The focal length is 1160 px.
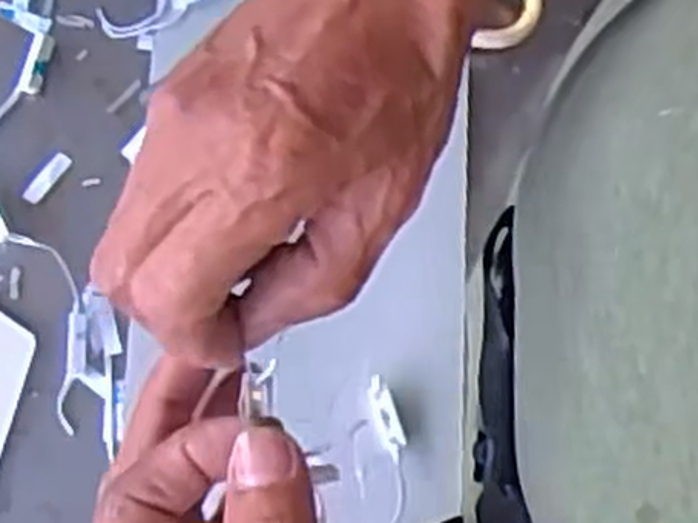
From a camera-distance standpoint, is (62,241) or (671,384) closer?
(671,384)

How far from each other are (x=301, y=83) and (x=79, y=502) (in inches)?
9.65

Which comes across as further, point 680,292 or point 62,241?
point 62,241

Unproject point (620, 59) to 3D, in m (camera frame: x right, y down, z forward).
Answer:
(0.073, -0.055, 0.320)

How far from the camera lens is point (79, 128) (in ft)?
1.640

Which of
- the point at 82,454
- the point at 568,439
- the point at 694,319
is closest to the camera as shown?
the point at 694,319

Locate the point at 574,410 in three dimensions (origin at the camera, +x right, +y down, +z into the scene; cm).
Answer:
(5.8, 3.8, 30.3)

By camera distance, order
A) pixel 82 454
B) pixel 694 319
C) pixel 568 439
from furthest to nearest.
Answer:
1. pixel 82 454
2. pixel 568 439
3. pixel 694 319

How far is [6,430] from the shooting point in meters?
0.464

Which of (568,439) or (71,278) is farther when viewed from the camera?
(71,278)

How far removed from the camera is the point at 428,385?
480mm

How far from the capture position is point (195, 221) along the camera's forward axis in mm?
288

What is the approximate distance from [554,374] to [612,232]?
0.041 metres

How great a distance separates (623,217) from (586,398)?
0.153 ft

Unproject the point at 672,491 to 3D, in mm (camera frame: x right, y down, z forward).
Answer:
(76, 54, 278)

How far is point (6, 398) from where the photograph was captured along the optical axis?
18.39 inches

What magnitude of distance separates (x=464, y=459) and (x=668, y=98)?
21.6 cm

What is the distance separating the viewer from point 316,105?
0.943 feet

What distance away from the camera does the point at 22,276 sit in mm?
479

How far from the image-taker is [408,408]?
479 millimetres

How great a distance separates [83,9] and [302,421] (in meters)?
0.205

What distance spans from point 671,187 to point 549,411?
2.63 inches

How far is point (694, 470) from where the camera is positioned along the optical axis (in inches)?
10.75
